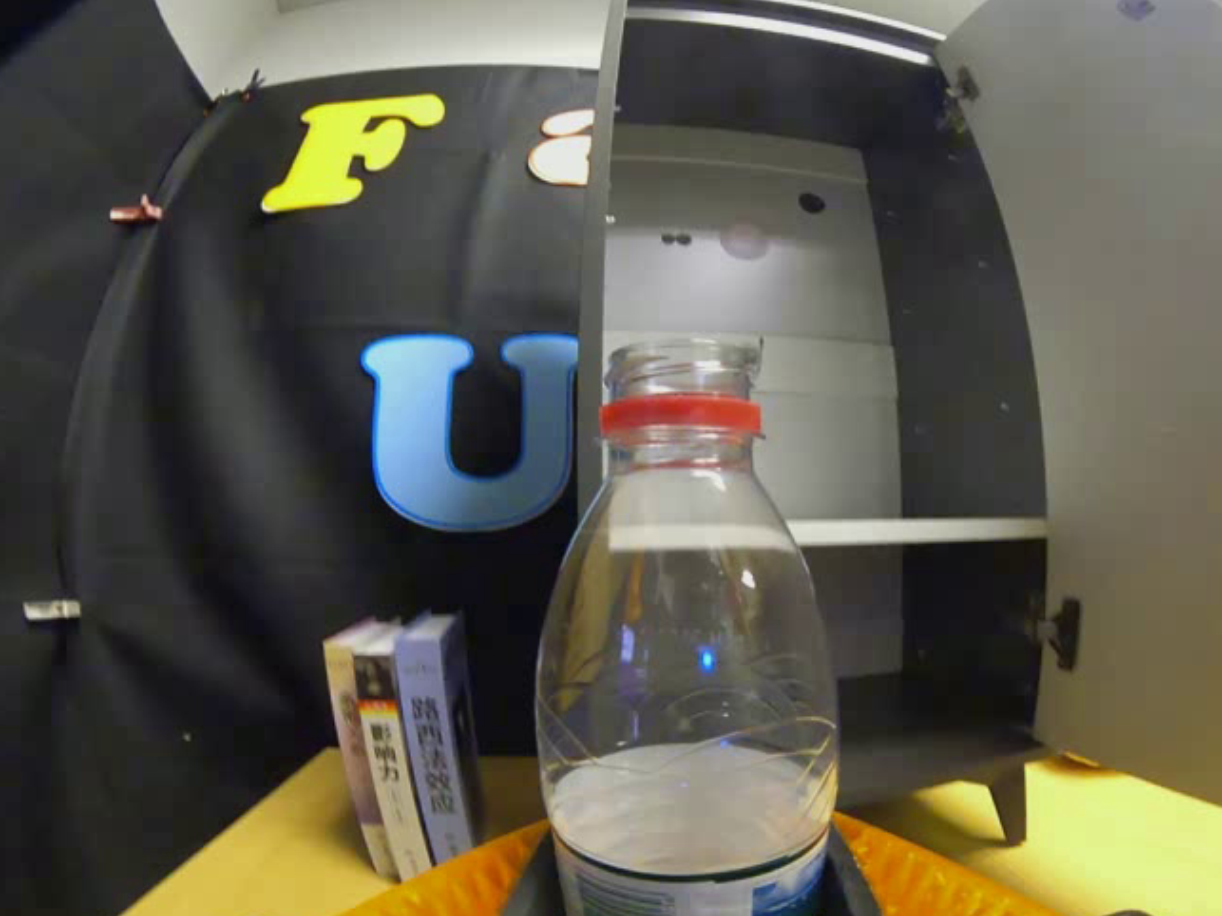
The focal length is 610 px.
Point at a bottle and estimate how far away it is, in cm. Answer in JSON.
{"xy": [685, 673], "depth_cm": 9.7}
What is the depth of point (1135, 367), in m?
0.314
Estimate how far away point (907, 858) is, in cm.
10.6
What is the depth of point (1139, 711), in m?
0.308
